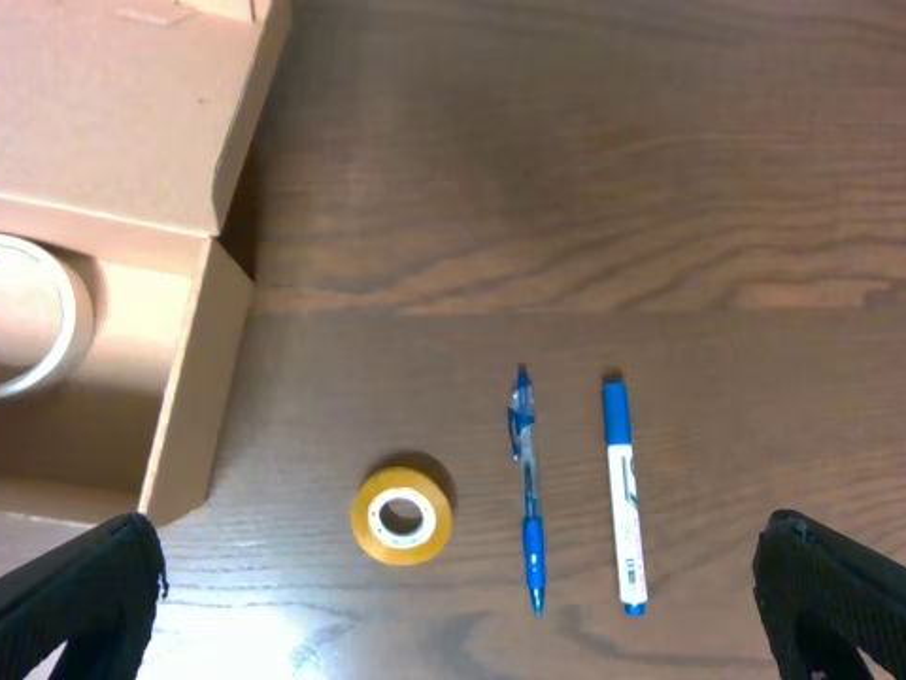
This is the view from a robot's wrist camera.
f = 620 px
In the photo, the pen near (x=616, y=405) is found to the right of the gripper.
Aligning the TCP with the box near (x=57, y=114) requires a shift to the left.
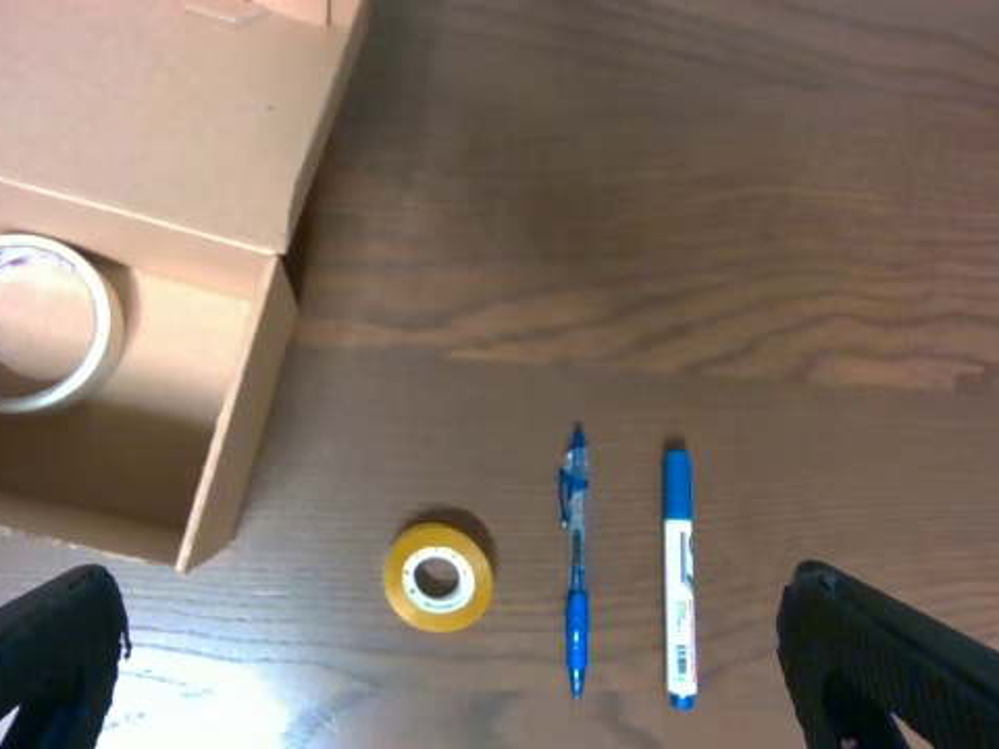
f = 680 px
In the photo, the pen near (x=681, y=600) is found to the right of the gripper.
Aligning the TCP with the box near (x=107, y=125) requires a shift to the left.
